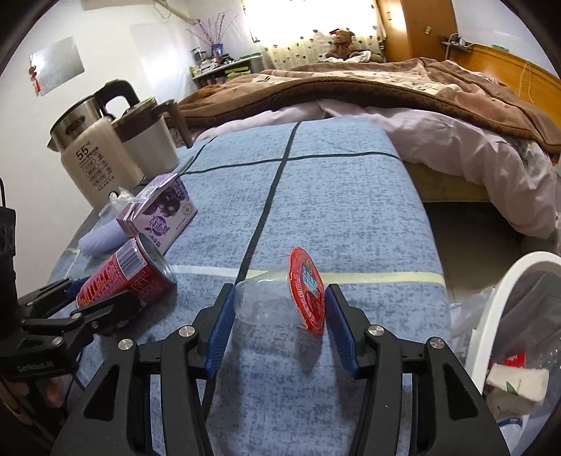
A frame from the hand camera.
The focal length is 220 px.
Input: If you measured straight from the spot at pixel 278,176 to the spot at pixel 367,304 with a ruler, what would you get?
Output: 0.157 metres
Input: If you measured straight from the spot at pixel 250,358 to the spot at pixel 174,251 with a ruler, what would you get?
Output: 0.124 metres
Input: If you measured straight from the spot at pixel 377,154 to the spot at pixel 374,112 with a ruler, what would you get?
Output: 0.301 metres
